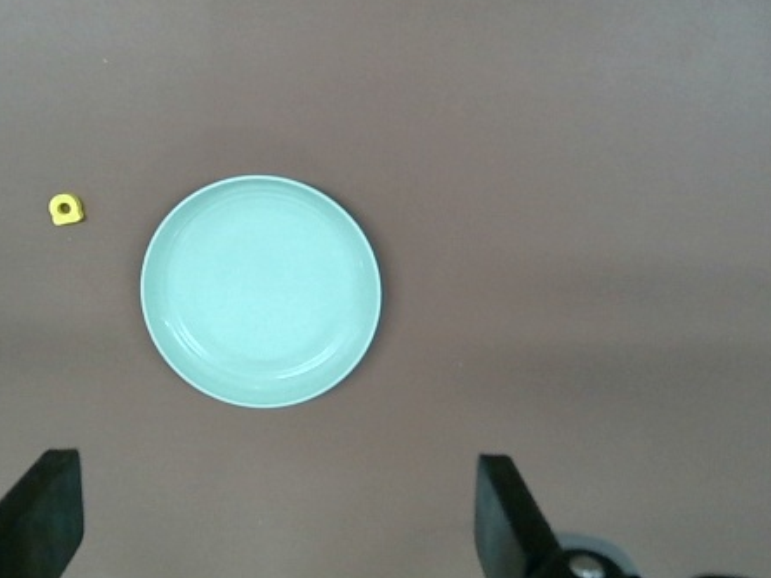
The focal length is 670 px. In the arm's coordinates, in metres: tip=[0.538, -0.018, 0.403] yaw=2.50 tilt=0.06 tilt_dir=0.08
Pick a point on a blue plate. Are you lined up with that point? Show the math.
Blue plate: at (261, 287)
Spot straight below the gripper: (332, 223)
Gap right in the image ~ -0.061 m
Gap up in the image ~ -0.057 m
Image right, in the arm's axes = (cos(yaw), sin(yaw)) = (cos(2.50), sin(2.50)) = (-0.801, 0.598)
Image up, in the arm's axes = (-sin(yaw), cos(yaw)) = (-0.598, -0.801)
Move = gap right * image right + gap up * image up = -0.061 * (-0.801, 0.598) + (-0.057) * (-0.598, -0.801) = (0.083, 0.009) m
Goal = tip + move = (0.538, -0.018) + (0.083, 0.009) = (0.621, -0.009) m
Distance to move = sqrt(0.083**2 + 0.009**2) = 0.083 m
Lined up (within 0.02 m)? 0.083 >= 0.02, so no
